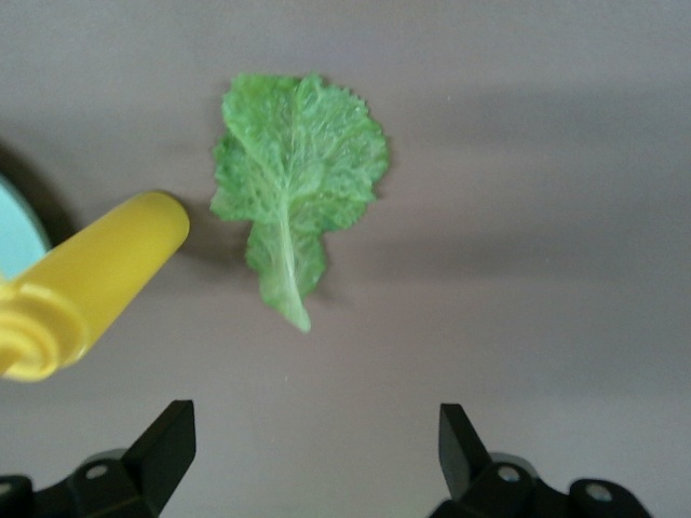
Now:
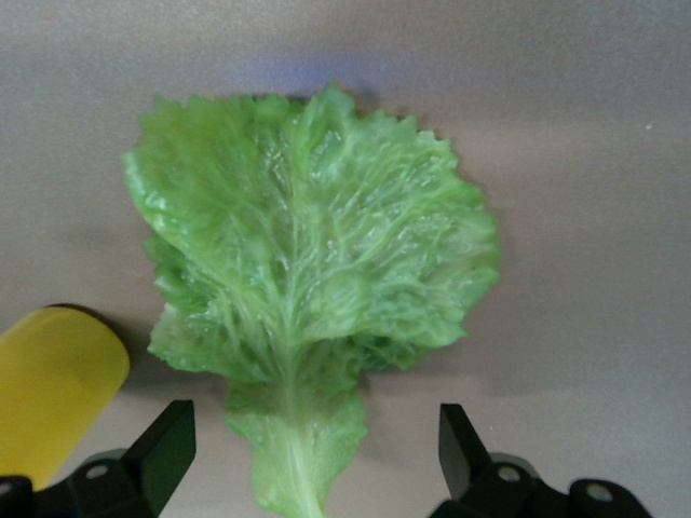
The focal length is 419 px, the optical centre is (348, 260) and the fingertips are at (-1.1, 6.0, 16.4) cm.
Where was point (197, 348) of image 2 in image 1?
[235, 208]
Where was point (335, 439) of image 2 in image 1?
[308, 267]
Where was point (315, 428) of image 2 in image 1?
[297, 258]
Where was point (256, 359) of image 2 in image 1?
[269, 210]
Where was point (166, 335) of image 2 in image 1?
[219, 201]
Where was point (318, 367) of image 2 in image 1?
[300, 221]
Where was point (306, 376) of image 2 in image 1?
[293, 224]
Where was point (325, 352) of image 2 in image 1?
[304, 214]
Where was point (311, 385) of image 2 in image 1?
[296, 231]
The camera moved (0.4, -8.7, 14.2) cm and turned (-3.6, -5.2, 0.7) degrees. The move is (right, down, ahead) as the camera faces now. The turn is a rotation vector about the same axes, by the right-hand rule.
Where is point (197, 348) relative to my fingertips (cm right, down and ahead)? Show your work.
Same point in image 1: (235, 208)
Lens distortion: small
Corrected for the turn = (235, 208) rotated by (3.6, 5.2, -0.7) degrees = (273, 183)
Parallax in y = 183 - 348 = -165 px
Pixels from centre = 183 - 260 = -77 px
Depth = (focal length * move down - pixels from centre * move ahead) / parallax = (419 * (-8.7) - (-77) * 14.2) / (-165) = (-3645.3 - (-1093.4)) / (-165) = -2551.9 / (-165) = 15.5 cm
Right of the camera = (x - centre x) * depth / focal length = (197 - 348) * 15.5 / 419 = -5.6 cm
Down from the camera = (y - centre y) * depth / focal length = (348 - 260) * 15.5 / 419 = 3.3 cm
From the fingertips = (right, down, depth) - fingertips = (-5.6, 3.3, 15.5) - (-1.1, 6.0, 16.4) = (-4.5, -2.7, -0.9) cm
Between the fingers? no
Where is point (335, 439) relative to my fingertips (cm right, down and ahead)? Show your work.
Same point in image 1: (308, 267)
Lens distortion: small
Corrected for the turn = (308, 267) rotated by (3.6, 5.2, -0.7) degrees = (346, 241)
Parallax in y = 241 - 439 = -198 px
Pixels from centre = 241 - 260 = -19 px
Depth = (focal length * move down - pixels from centre * move ahead) / parallax = (419 * (-8.7) - (-19) * 14.2) / (-198) = (-3645.3 - (-269.8)) / (-198) = -3375.5 / (-198) = 17.0 cm
Right of the camera = (x - centre x) * depth / focal length = (335 - 348) * 17.0 / 419 = -0.5 cm
Down from the camera = (y - centre y) * depth / focal length = (439 - 260) * 17.0 / 419 = 7.3 cm
From the fingertips = (right, down, depth) - fingertips = (-0.5, 7.3, 17.0) - (-1.1, 6.0, 16.4) = (0.6, 1.3, 0.6) cm
Between the fingers? maybe
